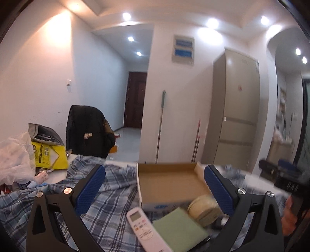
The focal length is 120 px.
Depth comparison of the point at column 178, row 37 and the remote @ column 144, row 226: the farther is the point at column 178, row 37.
Of the point at column 116, row 54 and the point at column 102, row 198, the one in front from the camera's view is the point at column 102, row 198.
From the point at column 102, row 198 to the remote @ column 144, row 226 it is 15 centimetres.
The estimated distance from the point at column 163, row 103 to the point at column 178, row 37 is 111 centimetres.
The estimated depth of the point at column 163, row 103 from the camera is 160 centimetres.
The depth of the point at column 141, row 222 is 19 centimetres.
